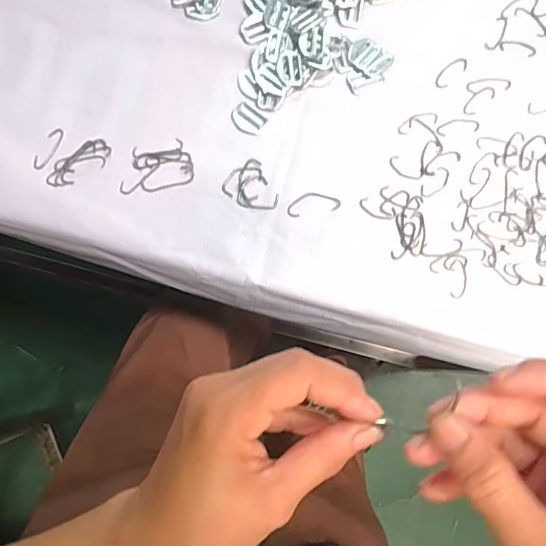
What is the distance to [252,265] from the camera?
1.357ft

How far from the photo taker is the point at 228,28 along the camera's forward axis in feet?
1.484

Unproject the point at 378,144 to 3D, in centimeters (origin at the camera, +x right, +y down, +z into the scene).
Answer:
(9.4, -11.5, 43.5)

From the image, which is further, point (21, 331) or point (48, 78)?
point (21, 331)

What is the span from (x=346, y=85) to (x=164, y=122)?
168mm

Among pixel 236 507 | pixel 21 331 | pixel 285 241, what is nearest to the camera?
pixel 236 507

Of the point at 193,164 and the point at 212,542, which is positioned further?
the point at 193,164

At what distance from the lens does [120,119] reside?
0.437 meters

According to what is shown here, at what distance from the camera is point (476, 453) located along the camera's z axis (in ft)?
0.607

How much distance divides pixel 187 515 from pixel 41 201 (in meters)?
0.317

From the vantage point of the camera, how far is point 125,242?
0.422 meters

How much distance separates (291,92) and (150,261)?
19.7 centimetres

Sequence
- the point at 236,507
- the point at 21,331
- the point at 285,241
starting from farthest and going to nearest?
the point at 21,331, the point at 285,241, the point at 236,507

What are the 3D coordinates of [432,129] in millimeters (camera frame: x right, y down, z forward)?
(143, -128, 438)

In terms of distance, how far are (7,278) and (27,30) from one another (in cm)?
88.6

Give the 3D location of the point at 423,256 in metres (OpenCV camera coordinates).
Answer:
(0.128, -0.014, 0.417)

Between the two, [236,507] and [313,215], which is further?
[313,215]

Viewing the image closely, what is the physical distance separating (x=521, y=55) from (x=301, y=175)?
23.5 cm

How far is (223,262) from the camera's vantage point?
0.413m

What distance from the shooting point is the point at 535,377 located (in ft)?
0.603

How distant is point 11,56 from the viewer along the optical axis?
1.456 ft

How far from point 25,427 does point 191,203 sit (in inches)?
30.11

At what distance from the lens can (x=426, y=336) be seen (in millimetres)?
411
